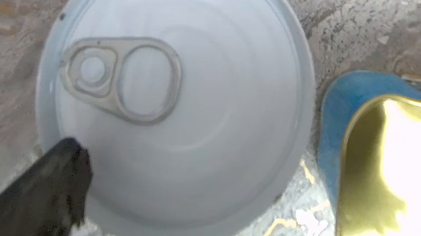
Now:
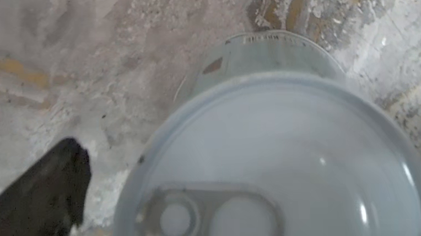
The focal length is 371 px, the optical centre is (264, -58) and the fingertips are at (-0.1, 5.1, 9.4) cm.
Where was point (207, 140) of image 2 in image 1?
[119, 4]
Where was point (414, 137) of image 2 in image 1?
[341, 49]
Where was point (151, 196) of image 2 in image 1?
[73, 49]
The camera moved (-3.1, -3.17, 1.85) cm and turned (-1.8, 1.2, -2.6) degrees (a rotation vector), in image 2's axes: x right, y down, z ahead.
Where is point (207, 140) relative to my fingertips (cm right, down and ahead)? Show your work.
Match in image 1: (119, 4)
Lens distortion: small
Corrected for the turn = (119, 4) rotated by (1.8, -1.2, 2.6) degrees = (108, -14)
Disparity in y = -14 - 140 = -154 px
Pixels from centre = -14 - (-58) = 44 px
Depth = (focal length * move down - pixels from centre * move ahead) / disparity = (371 * (-3.17) - 44 * 1.85) / (-154) = (-1176.07 - 81.4) / (-154) = -1257.47 / (-154) = 8.2 cm
Right of the camera ≈ -1.2 cm
Down from the camera ≈ 4.1 cm
Offset = (right, down, depth) - fingertips = (-1.2, 4.1, 8.2) - (-0.1, 5.1, 9.4) = (-1.1, -1.0, -1.2) cm
Between the fingers? maybe
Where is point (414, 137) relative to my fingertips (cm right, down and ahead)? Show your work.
Match in image 1: (341, 49)
Lens distortion: small
Corrected for the turn = (341, 49) rotated by (1.8, -1.2, 2.6) degrees = (328, 39)
Disparity in y = 39 - 137 = -98 px
Pixels from centre = 39 - (-58) = 97 px
Depth = (focal length * move down - pixels from centre * move ahead) / disparity = (371 * (-3.17) - 97 * 1.85) / (-98) = (-1176.07 - 179.45) / (-98) = -1355.52 / (-98) = 13.8 cm
Right of the camera ≈ 5.7 cm
Down from the camera ≈ 6.8 cm
Offset = (right, down, depth) - fingertips = (5.7, 6.8, 13.8) - (-0.1, 5.1, 9.4) = (5.8, 1.7, 4.4) cm
Between the fingers? no
